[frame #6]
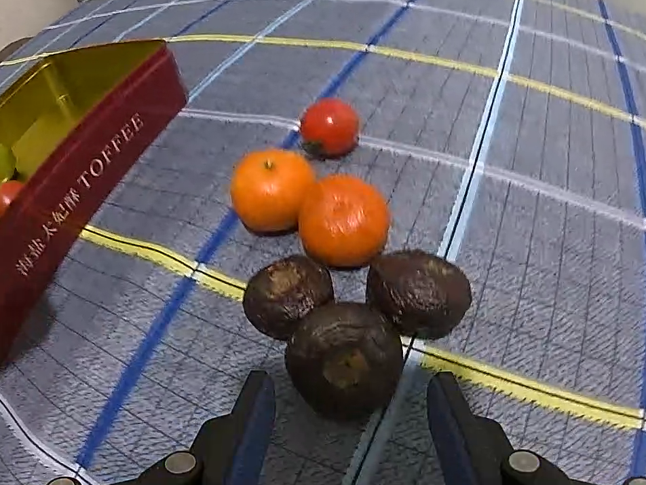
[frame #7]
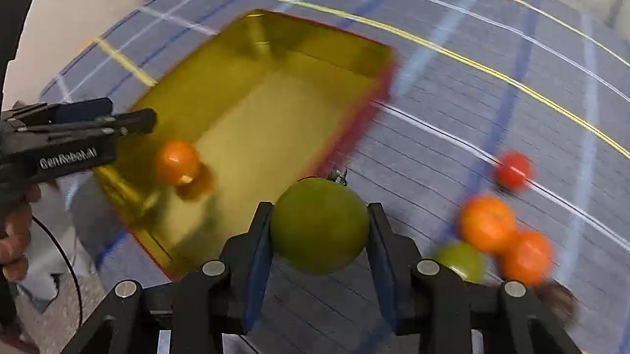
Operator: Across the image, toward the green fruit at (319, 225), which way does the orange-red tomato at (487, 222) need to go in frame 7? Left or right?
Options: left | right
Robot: left
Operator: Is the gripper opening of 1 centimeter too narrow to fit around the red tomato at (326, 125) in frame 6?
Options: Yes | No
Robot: Yes
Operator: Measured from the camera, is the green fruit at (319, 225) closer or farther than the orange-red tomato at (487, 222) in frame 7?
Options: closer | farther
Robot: closer
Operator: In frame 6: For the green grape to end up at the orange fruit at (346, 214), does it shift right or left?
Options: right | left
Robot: right
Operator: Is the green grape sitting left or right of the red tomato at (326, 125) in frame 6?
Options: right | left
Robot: left
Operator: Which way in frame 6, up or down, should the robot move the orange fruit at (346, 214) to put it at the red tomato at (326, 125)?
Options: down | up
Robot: up
